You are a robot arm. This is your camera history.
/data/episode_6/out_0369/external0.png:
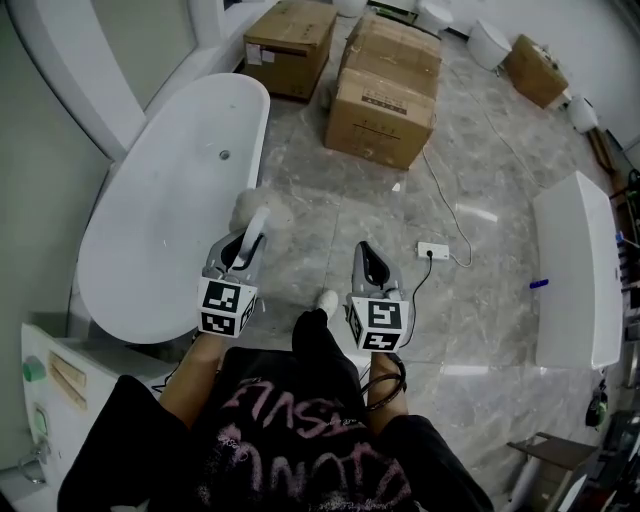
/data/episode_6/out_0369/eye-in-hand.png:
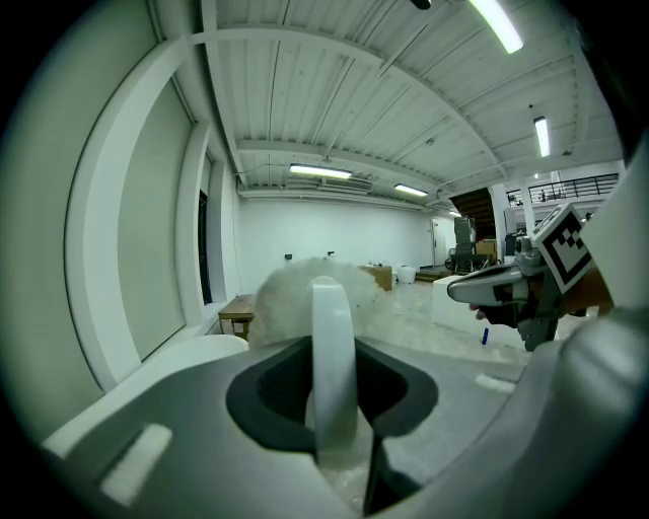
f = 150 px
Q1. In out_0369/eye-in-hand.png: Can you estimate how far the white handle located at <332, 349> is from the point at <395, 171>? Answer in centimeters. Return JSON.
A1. {"result_cm": 359}

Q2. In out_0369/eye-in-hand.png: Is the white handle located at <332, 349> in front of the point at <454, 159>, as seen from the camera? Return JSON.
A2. {"result": true}

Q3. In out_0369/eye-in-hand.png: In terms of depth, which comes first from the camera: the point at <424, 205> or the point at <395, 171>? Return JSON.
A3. {"result": "point at <395, 171>"}

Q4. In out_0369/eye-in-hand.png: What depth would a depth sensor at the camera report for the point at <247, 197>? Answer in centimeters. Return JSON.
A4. {"result_cm": 303}

